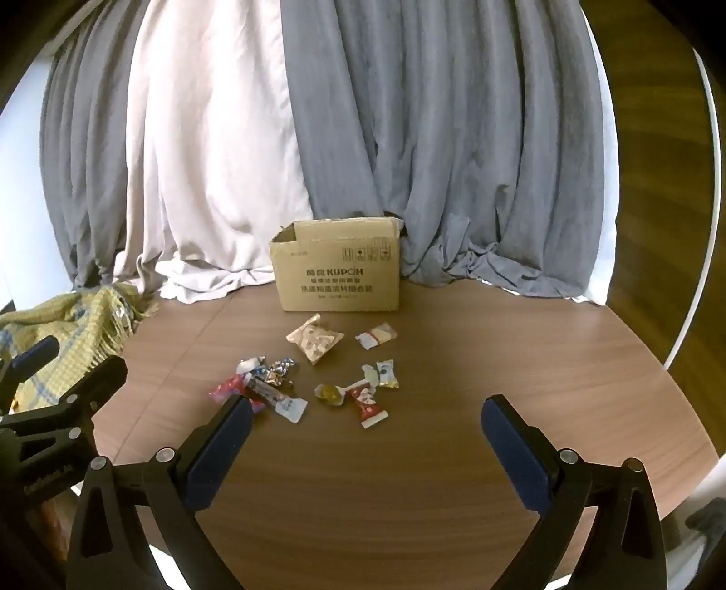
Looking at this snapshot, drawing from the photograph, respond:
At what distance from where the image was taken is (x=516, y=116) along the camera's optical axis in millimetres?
391

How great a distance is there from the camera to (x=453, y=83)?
40.0 centimetres

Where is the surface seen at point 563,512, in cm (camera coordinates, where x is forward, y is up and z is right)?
(4.1, -4.8, 4.8)

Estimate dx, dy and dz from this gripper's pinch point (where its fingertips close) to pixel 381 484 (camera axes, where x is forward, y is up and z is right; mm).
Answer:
(118, -139, 14)

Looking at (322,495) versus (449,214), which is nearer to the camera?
(322,495)

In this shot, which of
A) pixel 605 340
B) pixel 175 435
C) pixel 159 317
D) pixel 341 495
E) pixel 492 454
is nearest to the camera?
pixel 341 495

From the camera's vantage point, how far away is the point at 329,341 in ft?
1.396

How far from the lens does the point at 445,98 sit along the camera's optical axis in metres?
0.383

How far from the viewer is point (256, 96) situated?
40.7cm

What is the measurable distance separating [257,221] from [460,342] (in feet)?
1.598

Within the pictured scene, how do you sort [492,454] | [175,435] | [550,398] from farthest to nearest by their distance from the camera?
[550,398] > [175,435] > [492,454]

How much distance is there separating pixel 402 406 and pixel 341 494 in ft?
0.451

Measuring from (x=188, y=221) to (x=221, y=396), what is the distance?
438 mm

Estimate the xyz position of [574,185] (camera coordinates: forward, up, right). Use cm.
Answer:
(41.1, 25.9, 42.4)

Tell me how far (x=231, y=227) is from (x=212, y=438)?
665 millimetres

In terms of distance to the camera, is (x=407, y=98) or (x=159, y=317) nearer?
(x=407, y=98)

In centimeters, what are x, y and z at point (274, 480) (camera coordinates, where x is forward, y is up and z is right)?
(25.1, -18.1, -9.9)

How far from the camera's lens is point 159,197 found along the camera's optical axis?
1.616 feet

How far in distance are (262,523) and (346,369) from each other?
0.809 feet

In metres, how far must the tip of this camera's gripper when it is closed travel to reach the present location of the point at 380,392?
0.241

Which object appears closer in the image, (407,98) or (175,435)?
(175,435)

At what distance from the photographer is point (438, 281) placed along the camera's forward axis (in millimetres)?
596

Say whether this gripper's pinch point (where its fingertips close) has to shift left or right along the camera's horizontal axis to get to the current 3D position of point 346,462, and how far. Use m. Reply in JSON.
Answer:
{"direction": "left", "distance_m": 0.023}

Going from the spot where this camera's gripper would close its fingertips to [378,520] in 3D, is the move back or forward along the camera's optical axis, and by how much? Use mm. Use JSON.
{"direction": "forward", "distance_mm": 83}

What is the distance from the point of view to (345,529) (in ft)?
0.669

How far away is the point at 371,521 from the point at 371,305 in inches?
14.84

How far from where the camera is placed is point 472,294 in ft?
1.895
